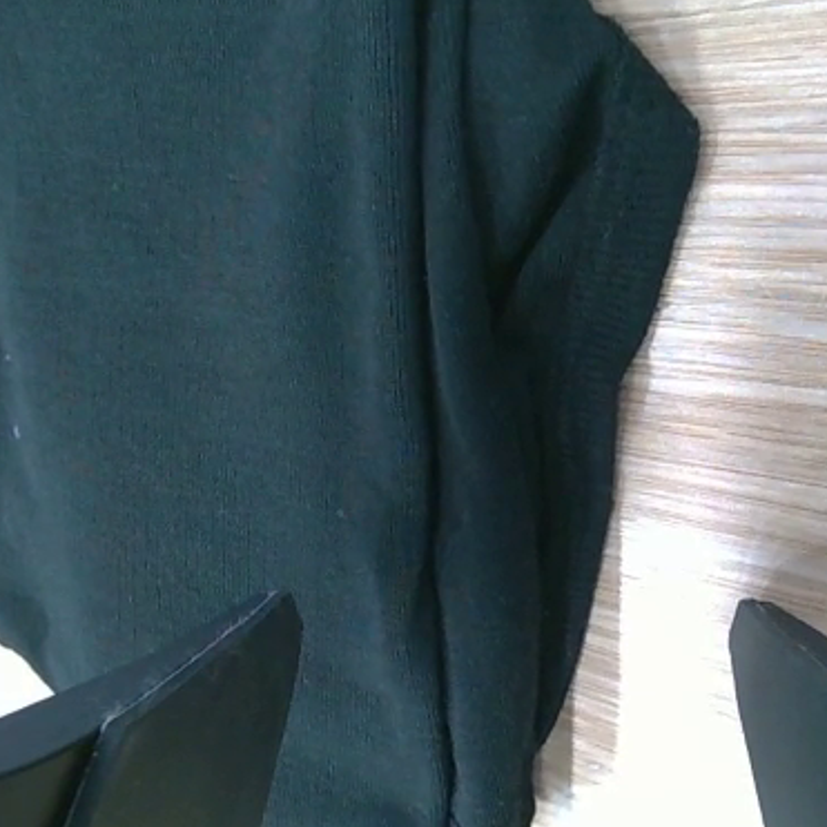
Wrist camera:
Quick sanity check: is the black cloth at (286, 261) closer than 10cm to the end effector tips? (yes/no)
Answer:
Yes
